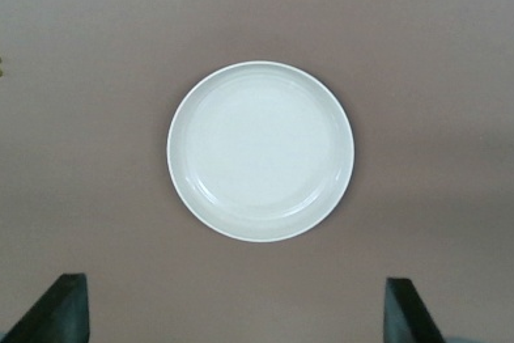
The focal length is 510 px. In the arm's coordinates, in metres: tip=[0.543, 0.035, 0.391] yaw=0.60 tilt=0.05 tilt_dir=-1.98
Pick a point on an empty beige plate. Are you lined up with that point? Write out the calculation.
Empty beige plate: pixel (260, 151)
Going straight down, the gripper lands at: (274, 109)
Error right in the image ≈ -0.016 m
Error up in the image ≈ -0.047 m
Image right, in the arm's axes = (cos(yaw), sin(yaw)) = (cos(0.60), sin(0.60)) = (0.825, 0.565)
Image up, in the arm's axes = (-sin(yaw), cos(yaw)) = (-0.565, 0.825)
Move = error right × image right + error up × image up = -0.016 × (0.825, 0.565) + (-0.047) × (-0.565, 0.825) = (0.013, -0.048) m
New position = tip + move = (0.543, 0.035) + (0.013, -0.048) = (0.556, -0.013) m
Distance to move = √(0.013² + (-0.048)²) = 0.050 m
Lined up (within 0.02 m)? 0.050 ≥ 0.02, so no
